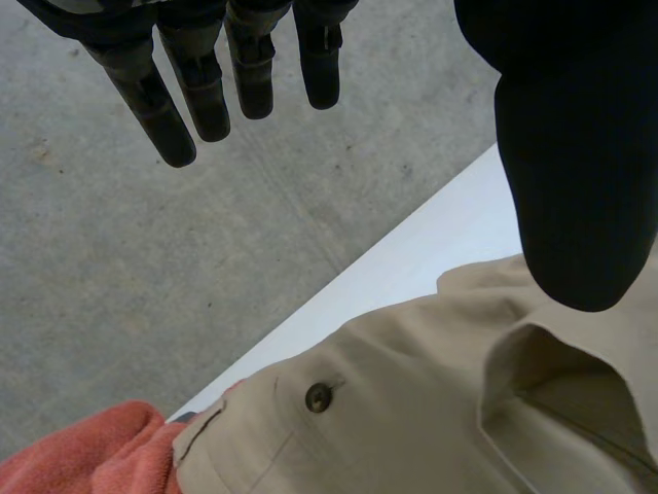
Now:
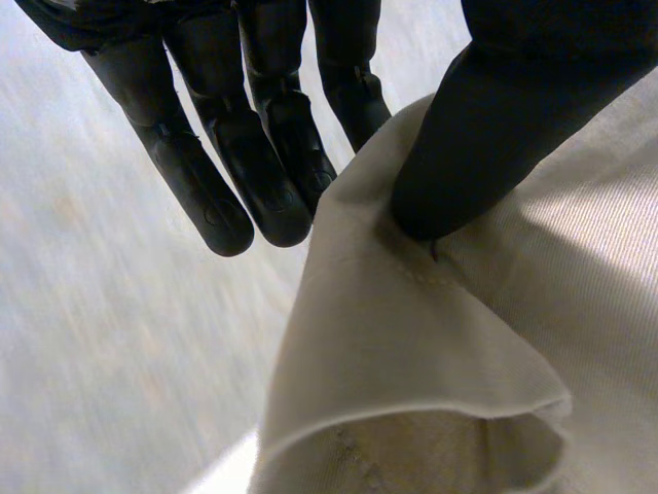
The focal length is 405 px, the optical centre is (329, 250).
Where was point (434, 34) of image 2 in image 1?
out of view
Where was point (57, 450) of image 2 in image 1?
[43, 365]
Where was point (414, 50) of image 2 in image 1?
out of view
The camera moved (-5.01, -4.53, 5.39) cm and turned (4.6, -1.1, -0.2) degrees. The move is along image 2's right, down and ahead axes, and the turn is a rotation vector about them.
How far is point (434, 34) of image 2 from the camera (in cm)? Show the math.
Same point in image 1: out of view, so can't triangulate
Estimated depth: about 68.1 cm
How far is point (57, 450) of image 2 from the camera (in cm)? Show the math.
Same point in image 1: (43, 365)
Lens distortion: small
Without the rotation = (43, 365) rotated by (-4.6, 1.1, 0.2) degrees = (47, 398)
Shift in y = 398 - 450 = -52 px
Pixels from centre = 398 - 250 = 148 px
Depth = (focal length * move down - pixels from centre * move ahead) / shift = (405 * (-4.53) - 148 * 5.39) / (-52) = (-1834.65 - 797.72) / (-52) = -2632.37 / (-52) = 50.6 cm
